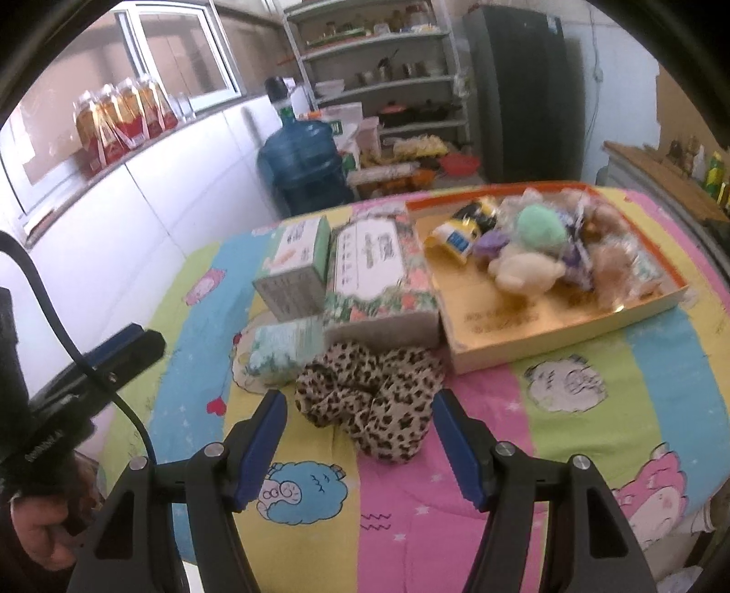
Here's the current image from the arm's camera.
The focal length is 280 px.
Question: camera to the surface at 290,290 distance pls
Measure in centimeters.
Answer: 25.7 cm.

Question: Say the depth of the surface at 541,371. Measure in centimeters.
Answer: 18.7 cm.

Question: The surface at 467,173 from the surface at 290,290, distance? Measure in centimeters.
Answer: 111.2 cm.

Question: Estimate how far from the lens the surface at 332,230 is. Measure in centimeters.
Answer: 29.2 cm.

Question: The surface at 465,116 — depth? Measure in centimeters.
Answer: 143.5 cm.

